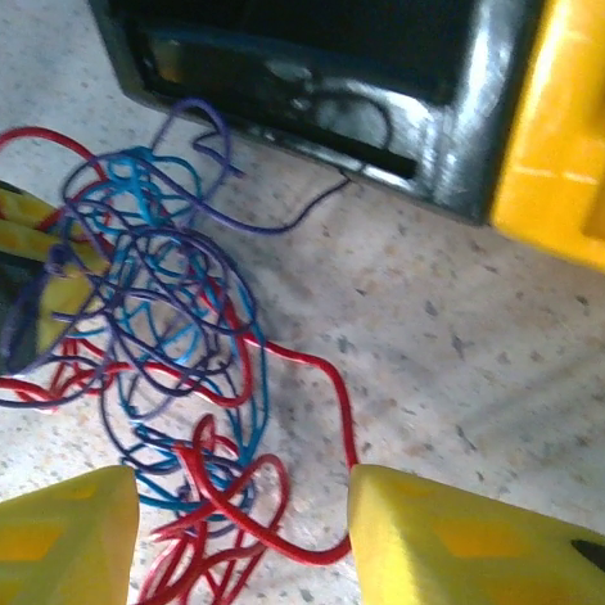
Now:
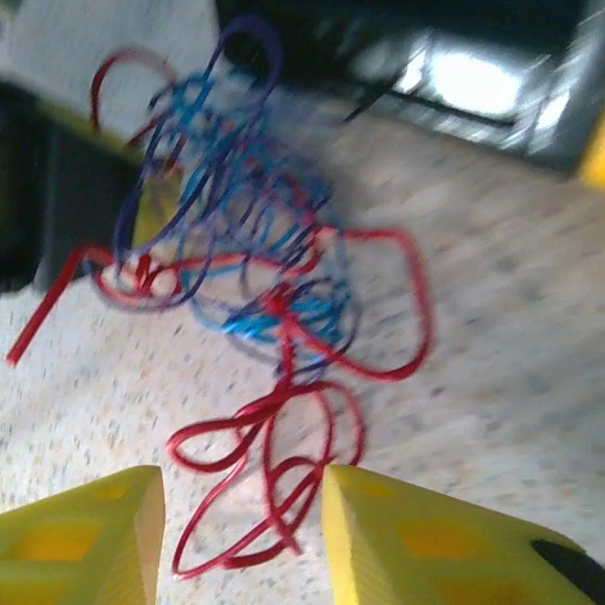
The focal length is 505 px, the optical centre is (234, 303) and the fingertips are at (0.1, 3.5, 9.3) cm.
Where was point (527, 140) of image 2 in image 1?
[432, 187]
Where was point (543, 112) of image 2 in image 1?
[447, 157]
